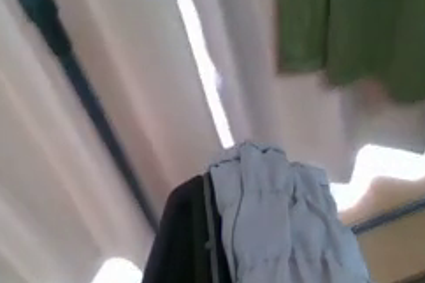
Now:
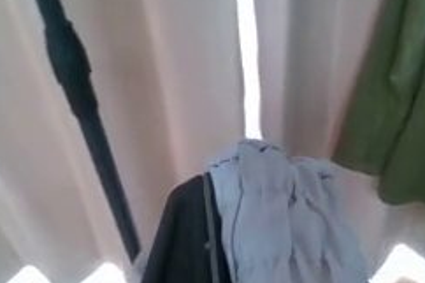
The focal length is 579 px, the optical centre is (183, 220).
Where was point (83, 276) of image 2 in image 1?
[91, 277]
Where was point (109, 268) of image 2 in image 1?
[115, 262]
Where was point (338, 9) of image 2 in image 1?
out of view
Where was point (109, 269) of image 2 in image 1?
[115, 263]
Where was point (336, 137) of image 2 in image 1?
[274, 48]
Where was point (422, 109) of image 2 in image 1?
out of view
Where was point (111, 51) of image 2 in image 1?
hidden
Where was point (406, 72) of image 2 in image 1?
out of view
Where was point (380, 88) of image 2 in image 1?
out of view
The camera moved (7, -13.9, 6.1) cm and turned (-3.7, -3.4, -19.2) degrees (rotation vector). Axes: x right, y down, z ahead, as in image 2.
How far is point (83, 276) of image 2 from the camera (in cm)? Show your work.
Match in image 1: (91, 277)
Lens distortion: small
With the camera's turn undone = (91, 277) rotated by (3.7, 3.4, 19.2) degrees = (118, 212)
Disparity in y = 212 - 276 = -64 px
Pixels from centre = 212 - 220 = -8 px
Depth = (focal length * move down - pixels from centre * move ahead) / disparity = (579 * (-13.9) - (-8) * 6.1) / (-64) = (-8048.1 - (-48.8)) / (-64) = -7999.3 / (-64) = 125.0 cm
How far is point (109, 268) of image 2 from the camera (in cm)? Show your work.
Match in image 1: (115, 262)
Lens distortion: small
With the camera's turn undone = (115, 262) rotated by (3.7, 3.4, 19.2) degrees = (145, 206)
Disparity in y = 206 - 268 = -62 px
Pixels from centre = 206 - 220 = -14 px
Depth = (focal length * move down - pixels from centre * move ahead) / disparity = (579 * (-13.9) - (-14) * 6.1) / (-62) = (-8048.1 - (-85.4)) / (-62) = -7962.7 / (-62) = 128.4 cm
